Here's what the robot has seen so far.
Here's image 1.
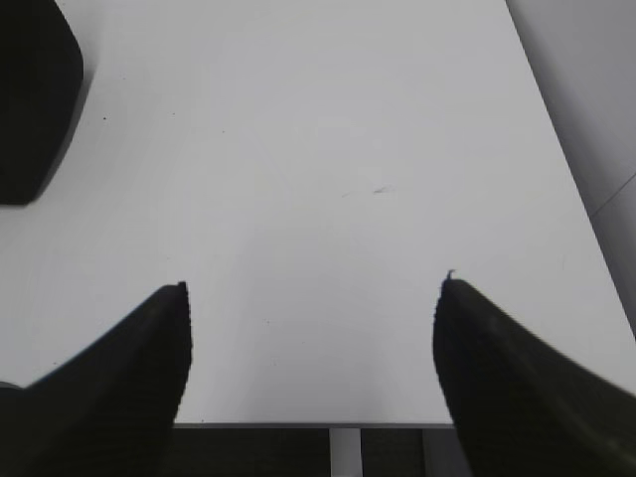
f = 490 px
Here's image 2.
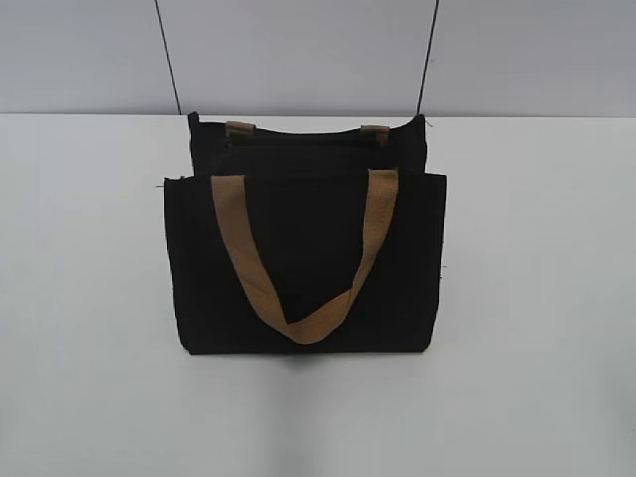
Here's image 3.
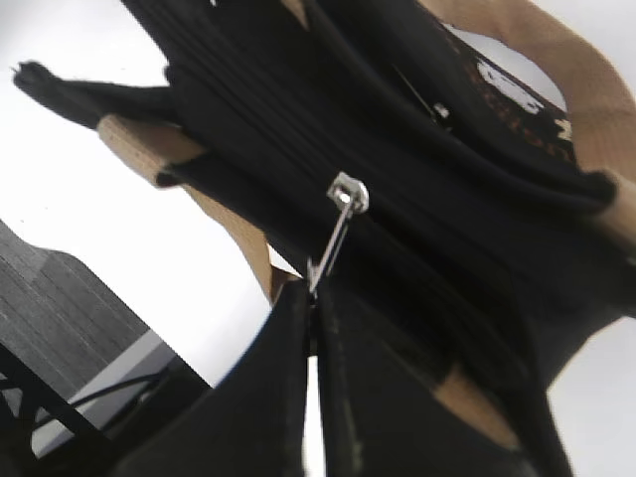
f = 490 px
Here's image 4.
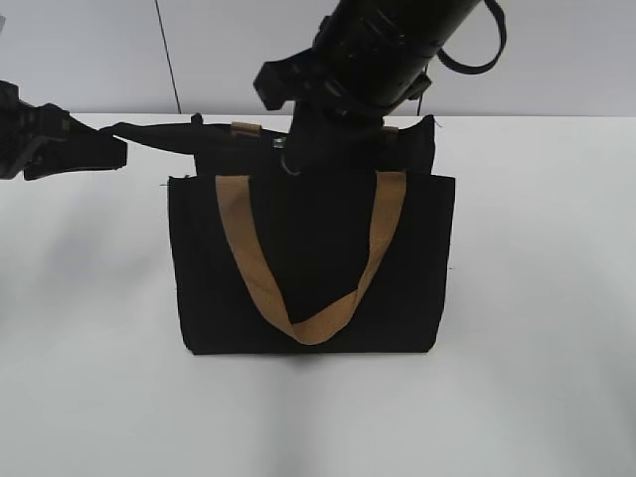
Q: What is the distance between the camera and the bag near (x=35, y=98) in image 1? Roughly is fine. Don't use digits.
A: Thirty-six centimetres
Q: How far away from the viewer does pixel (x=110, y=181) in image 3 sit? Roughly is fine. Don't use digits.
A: Thirty-nine centimetres
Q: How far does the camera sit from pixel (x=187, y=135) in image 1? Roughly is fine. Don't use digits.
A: Forty-two centimetres
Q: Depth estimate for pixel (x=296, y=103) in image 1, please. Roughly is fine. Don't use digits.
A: Forty-five centimetres
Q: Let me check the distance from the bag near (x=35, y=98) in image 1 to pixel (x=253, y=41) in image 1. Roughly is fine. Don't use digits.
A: Twenty-one centimetres
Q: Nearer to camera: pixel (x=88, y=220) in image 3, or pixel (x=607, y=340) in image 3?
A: Pixel (x=607, y=340) in image 3
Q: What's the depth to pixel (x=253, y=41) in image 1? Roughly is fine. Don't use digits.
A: Forty-nine centimetres
